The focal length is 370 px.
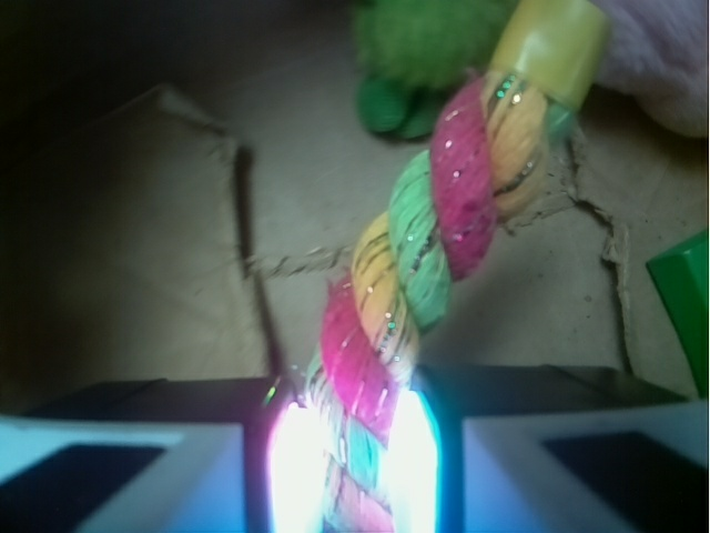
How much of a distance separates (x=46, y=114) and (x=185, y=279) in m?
0.073

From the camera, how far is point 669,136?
0.096 m

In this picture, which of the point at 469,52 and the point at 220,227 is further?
the point at 220,227

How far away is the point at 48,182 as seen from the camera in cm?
11.8

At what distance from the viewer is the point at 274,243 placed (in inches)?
4.40

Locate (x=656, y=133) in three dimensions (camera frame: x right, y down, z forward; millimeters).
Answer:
(93, -40, 97)

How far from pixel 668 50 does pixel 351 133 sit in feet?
0.259

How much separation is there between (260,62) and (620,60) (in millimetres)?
96

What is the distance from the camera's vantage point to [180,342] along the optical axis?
0.369 feet

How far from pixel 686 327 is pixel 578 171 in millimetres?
52

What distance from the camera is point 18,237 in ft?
0.391

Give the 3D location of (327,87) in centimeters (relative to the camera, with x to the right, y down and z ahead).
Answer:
(-0.3, -5.7, 11.1)

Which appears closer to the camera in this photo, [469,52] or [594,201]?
[469,52]

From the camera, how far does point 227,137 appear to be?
0.351ft

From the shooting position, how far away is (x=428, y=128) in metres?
0.104

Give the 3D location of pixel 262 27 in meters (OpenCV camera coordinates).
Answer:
(-0.023, -0.074, 0.108)

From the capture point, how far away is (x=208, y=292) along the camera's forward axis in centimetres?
11.1

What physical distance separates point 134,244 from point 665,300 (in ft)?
0.519

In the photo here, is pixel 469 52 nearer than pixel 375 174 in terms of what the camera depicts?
Yes

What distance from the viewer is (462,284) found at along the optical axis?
0.351ft

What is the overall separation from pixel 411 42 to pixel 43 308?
0.453ft
